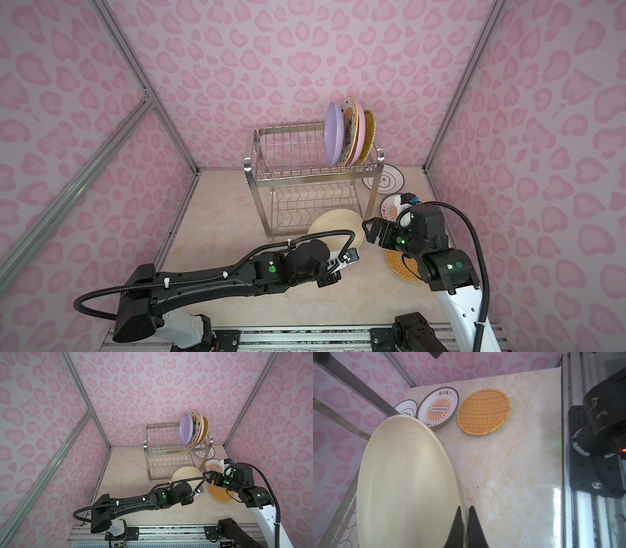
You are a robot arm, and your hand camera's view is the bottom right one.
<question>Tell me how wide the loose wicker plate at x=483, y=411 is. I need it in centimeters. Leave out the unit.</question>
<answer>17.8</answer>
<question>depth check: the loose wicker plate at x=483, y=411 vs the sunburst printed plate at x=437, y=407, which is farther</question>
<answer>sunburst printed plate</answer>
